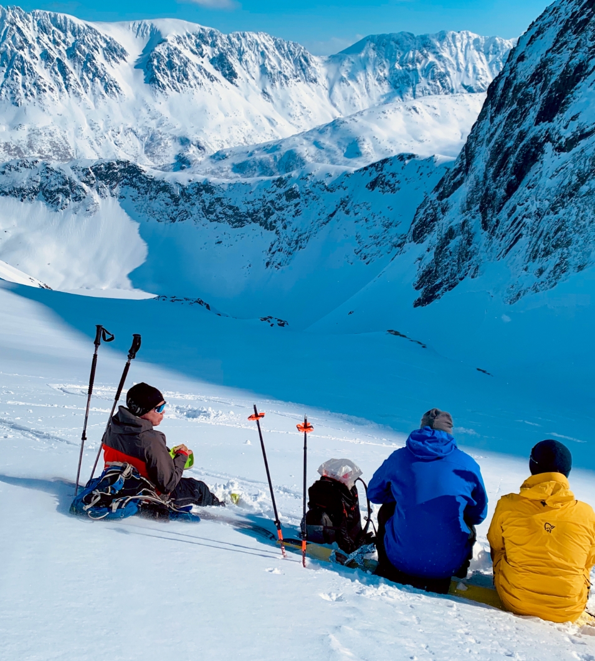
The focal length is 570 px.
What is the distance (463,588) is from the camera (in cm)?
399

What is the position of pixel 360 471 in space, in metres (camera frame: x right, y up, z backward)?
(0.53, -1.19, -4.81)

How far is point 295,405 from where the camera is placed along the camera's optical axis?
13461 millimetres

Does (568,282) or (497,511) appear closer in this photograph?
(497,511)

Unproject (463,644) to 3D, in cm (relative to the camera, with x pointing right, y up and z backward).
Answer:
(87, -164, -298)

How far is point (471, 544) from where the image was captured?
158 inches

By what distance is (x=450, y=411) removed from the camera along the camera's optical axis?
573 inches

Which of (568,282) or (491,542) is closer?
(491,542)

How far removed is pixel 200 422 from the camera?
9.50 meters

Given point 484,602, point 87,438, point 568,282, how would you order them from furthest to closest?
point 568,282, point 87,438, point 484,602

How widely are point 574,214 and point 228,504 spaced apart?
105 ft

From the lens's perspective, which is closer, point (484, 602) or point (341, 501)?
point (484, 602)

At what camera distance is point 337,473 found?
15.5 feet

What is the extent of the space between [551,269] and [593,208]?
3.88 meters

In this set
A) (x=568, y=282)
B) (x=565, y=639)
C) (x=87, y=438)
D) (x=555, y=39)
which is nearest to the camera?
(x=565, y=639)

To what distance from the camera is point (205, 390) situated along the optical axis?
44.7ft

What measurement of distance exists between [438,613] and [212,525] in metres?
1.89

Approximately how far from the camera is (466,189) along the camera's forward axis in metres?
48.2

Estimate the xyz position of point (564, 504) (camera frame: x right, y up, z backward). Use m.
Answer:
(1.62, -1.06, -3.47)

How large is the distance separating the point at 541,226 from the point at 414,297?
1392cm

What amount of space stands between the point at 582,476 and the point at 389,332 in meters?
20.2

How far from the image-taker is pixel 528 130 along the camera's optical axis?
3991cm

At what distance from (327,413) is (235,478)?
6972 mm
